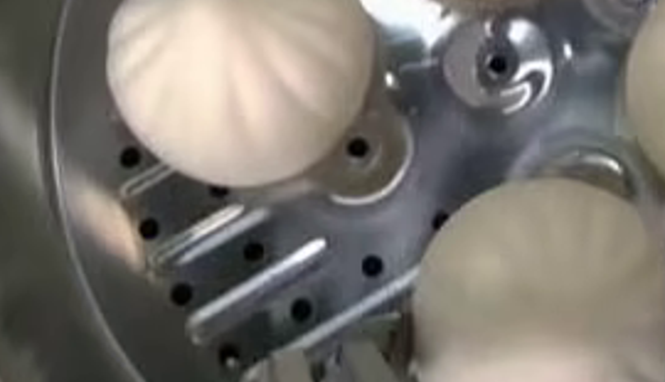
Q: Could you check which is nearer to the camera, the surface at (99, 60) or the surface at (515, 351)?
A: The surface at (515, 351)
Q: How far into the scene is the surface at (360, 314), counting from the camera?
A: Approx. 25.2 cm
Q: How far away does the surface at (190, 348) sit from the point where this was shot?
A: Approx. 25.9 cm
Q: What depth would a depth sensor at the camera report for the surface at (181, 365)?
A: Approx. 25.8 cm
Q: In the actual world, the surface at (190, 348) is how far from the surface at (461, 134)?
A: Approx. 10.3 cm
